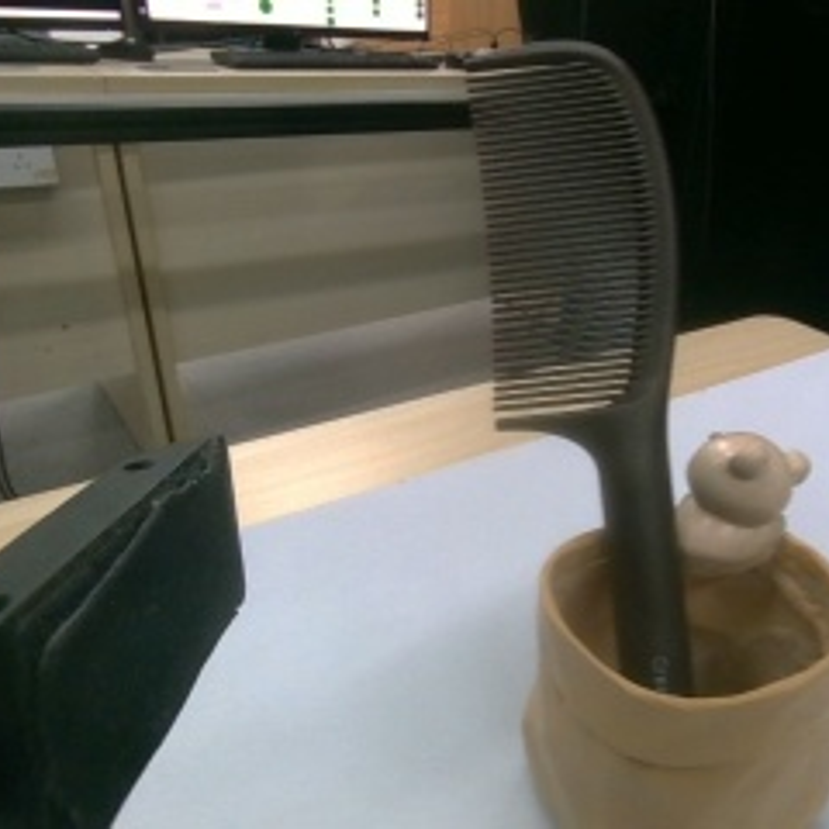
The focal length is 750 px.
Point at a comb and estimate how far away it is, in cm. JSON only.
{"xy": [571, 153], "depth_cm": 19.1}
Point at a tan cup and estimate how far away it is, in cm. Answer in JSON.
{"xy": [702, 761], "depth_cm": 15.8}
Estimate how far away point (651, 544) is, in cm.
18.6
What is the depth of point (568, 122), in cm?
19.0
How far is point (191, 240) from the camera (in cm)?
131.5
